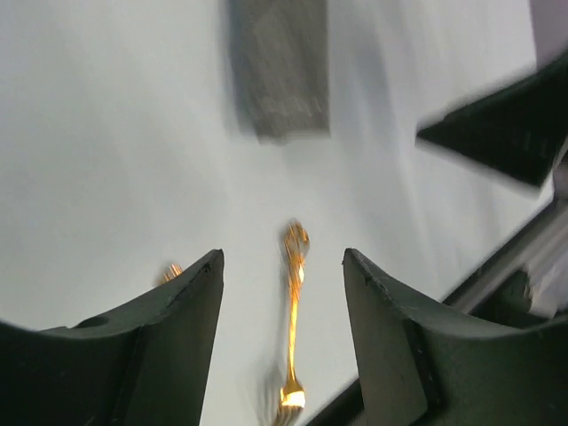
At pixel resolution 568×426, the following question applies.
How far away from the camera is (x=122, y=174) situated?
231 mm

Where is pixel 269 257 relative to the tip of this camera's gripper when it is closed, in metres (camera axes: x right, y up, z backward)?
(-0.015, -0.022, -0.151)

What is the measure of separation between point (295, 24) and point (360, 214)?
18.2 cm

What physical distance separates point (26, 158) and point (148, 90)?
8.5 cm

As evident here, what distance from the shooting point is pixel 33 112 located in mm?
202

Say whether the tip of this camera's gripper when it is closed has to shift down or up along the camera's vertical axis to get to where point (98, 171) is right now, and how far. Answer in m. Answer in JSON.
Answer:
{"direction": "up", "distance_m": 0.043}

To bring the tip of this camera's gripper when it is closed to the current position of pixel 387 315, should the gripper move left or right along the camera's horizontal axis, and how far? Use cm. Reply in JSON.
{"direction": "right", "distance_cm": 2.7}

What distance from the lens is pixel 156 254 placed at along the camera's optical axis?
0.248 metres

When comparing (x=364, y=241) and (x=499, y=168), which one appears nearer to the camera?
(x=499, y=168)

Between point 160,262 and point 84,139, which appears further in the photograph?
point 160,262

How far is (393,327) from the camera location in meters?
0.083

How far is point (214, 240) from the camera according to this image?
27.1 centimetres

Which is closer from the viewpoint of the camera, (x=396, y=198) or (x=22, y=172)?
(x=22, y=172)

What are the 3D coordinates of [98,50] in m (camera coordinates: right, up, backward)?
(-0.119, 0.101, -0.217)

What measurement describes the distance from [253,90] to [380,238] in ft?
0.673

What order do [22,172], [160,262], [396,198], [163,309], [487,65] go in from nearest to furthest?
[163,309] → [22,172] → [160,262] → [396,198] → [487,65]

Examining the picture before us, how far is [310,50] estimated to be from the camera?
0.877 feet

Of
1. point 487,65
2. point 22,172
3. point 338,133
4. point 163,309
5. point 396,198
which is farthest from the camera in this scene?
point 487,65

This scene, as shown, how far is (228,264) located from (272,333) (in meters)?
0.079

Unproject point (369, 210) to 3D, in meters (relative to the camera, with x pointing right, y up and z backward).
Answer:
(0.083, 0.001, -0.356)

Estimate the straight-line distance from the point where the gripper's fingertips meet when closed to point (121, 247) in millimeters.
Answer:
142

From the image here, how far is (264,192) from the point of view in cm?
29.2

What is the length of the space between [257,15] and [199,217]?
152 millimetres

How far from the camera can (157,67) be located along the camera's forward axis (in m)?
0.236

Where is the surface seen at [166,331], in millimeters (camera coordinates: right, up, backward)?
(-28, -27, -78)

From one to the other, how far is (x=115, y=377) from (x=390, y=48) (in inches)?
14.87

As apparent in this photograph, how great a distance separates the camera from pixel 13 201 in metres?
0.202
